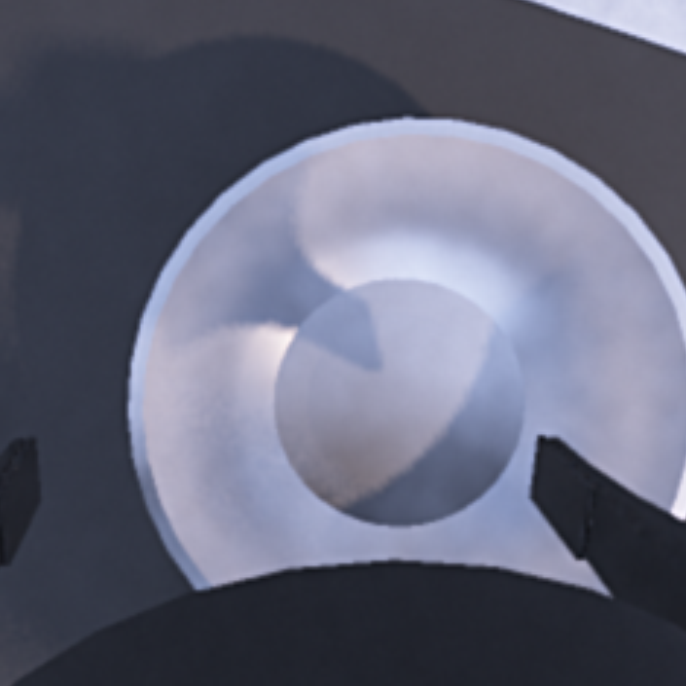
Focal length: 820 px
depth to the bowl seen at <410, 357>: 19.9 cm
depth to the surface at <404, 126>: 16.6 cm
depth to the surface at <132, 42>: 20.7 cm
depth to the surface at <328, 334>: 20.0 cm
